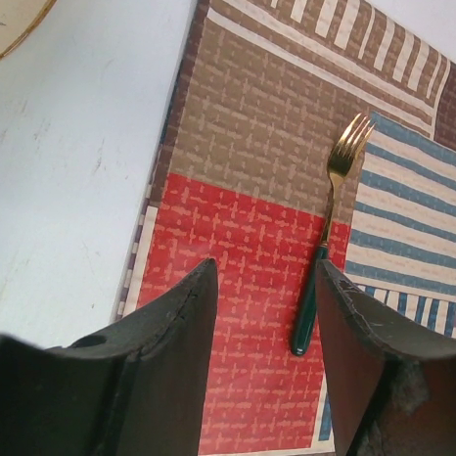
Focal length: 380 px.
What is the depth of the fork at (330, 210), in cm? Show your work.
True span ≈ 19.7 cm
Edges: (290, 346), (359, 113)
Span in the image = √((359 - 290)² + (346 - 113)²) = 243 px
Depth = focal length · true span / span in the image = 380 · 19.7 / 243 = 30.8 cm
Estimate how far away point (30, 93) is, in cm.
20.8
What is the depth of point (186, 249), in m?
0.248
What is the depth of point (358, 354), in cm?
7.7
